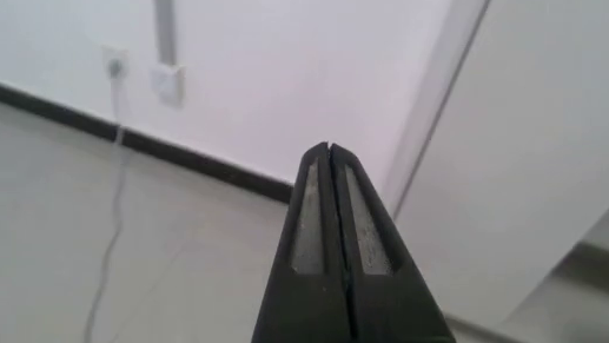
### When you look at this picture and think about how far things are from the camera, which would you say is nearer, the surface at (467, 251) or the surface at (47, 12)?
the surface at (467, 251)

### When you look at this picture and think about how far things are from the camera, which would you say is nearer, the surface at (279, 206) or the surface at (455, 283)?
the surface at (455, 283)

### When you look at this picture and think about how far things are from the camera, which would you say is nearer, the surface at (197, 137) or the surface at (503, 216)?
the surface at (503, 216)

### Tell me how far into the scene the surface at (561, 17) sits, measured from the camera.
43.0 centimetres

### what is distance between the surface at (279, 206) and the surface at (561, 17)
74.6 centimetres

